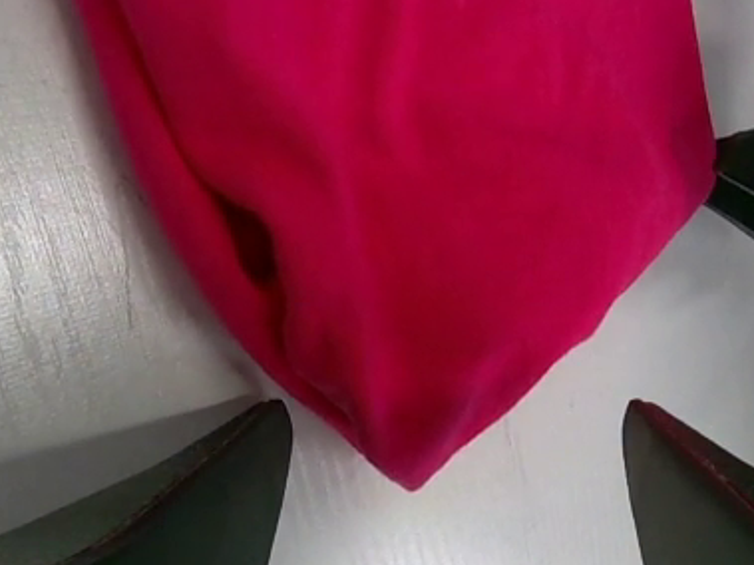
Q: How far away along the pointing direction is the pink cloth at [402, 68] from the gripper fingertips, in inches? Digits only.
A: 2.3
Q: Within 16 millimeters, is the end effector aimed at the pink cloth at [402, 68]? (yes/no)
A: No.
